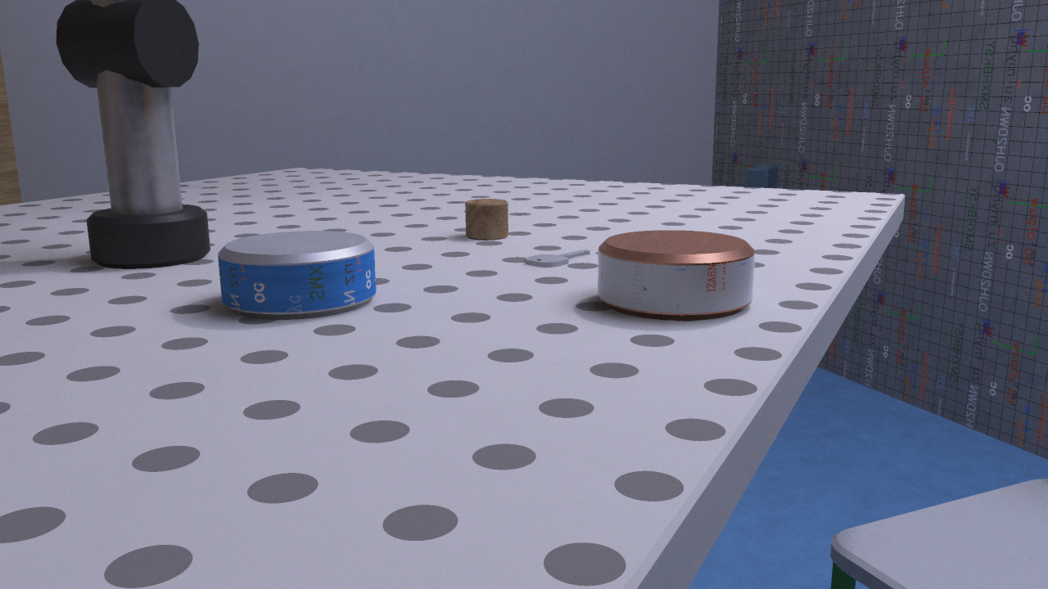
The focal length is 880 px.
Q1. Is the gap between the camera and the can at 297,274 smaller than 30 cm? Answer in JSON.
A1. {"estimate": false}

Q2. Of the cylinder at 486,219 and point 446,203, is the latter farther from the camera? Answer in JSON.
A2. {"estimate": true}

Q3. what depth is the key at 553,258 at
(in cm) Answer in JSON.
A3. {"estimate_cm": 60.5}

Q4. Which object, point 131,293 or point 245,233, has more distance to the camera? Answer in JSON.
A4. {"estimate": "point 245,233"}

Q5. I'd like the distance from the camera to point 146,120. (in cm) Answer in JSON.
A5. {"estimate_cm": 59.4}

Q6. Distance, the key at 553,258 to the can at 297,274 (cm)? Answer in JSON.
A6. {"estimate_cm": 20.2}

